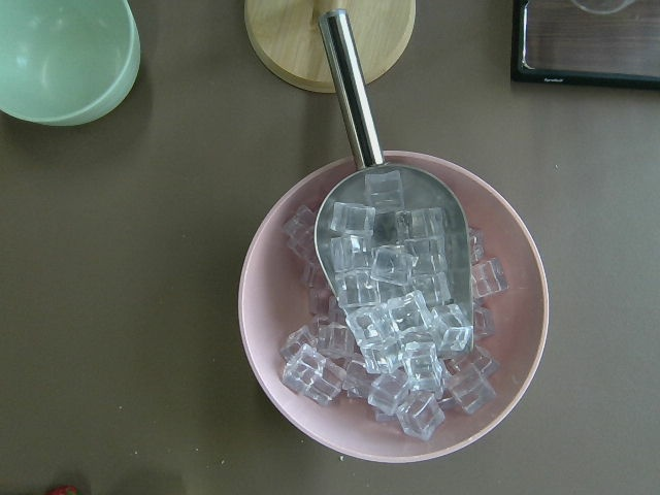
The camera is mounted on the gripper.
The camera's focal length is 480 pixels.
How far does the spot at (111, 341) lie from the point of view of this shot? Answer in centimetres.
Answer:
About 40.4 centimetres from the camera.
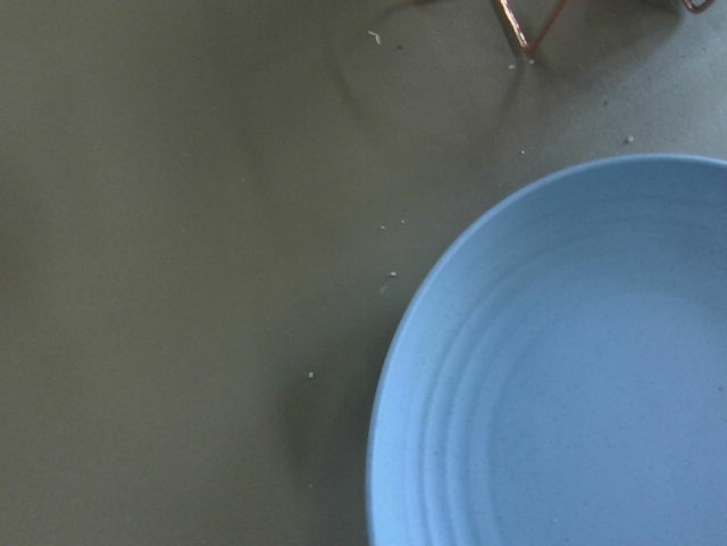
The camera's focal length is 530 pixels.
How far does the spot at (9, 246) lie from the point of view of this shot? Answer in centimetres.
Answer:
About 19.4 centimetres from the camera.
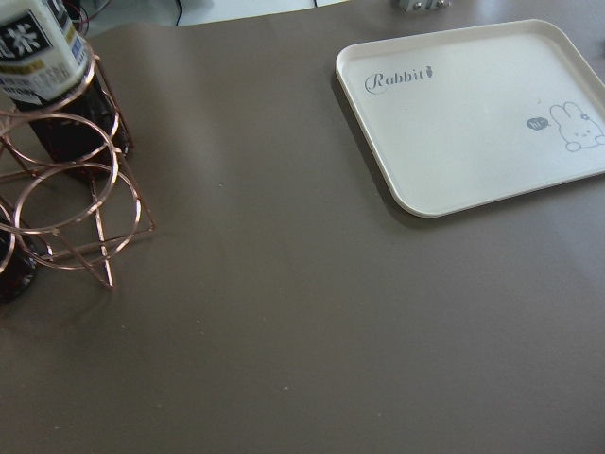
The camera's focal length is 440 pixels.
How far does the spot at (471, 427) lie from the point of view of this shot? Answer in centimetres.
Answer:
About 34.2 centimetres from the camera.
